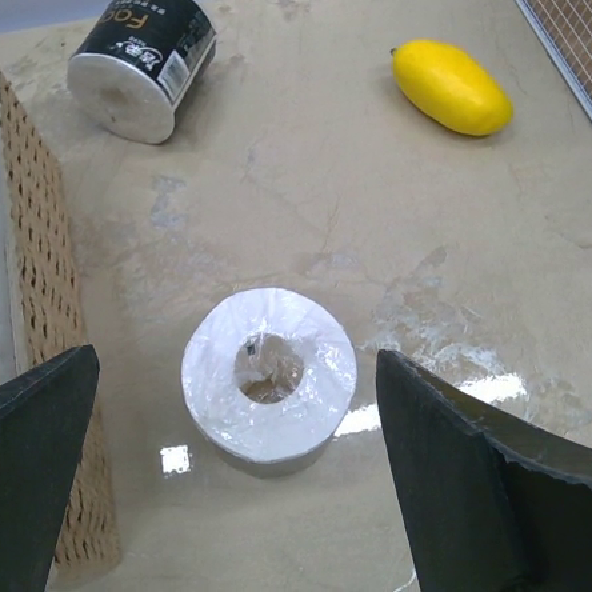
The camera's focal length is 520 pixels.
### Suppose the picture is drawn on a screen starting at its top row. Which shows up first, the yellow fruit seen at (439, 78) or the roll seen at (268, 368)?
the yellow fruit

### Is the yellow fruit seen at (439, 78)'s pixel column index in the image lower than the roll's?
no

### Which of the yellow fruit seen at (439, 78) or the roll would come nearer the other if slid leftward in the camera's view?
the yellow fruit

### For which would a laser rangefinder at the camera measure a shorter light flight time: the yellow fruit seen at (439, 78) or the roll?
the roll

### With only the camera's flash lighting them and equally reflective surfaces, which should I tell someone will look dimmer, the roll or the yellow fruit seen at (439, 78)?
the yellow fruit

